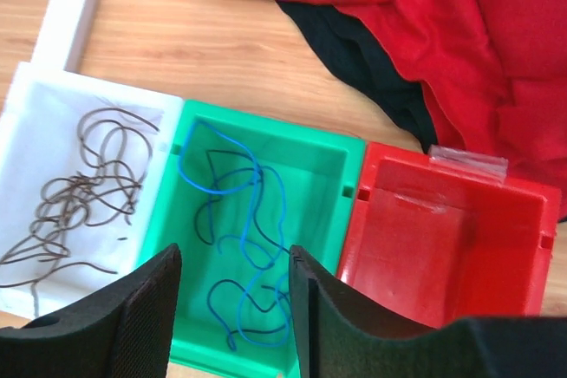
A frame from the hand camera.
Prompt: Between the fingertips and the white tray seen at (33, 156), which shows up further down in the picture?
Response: the fingertips

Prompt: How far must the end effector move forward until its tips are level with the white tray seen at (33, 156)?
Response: 12.3 centimetres

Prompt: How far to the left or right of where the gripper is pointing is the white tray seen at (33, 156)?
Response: 15.5 centimetres to the left

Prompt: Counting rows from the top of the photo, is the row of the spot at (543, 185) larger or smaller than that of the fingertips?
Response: smaller

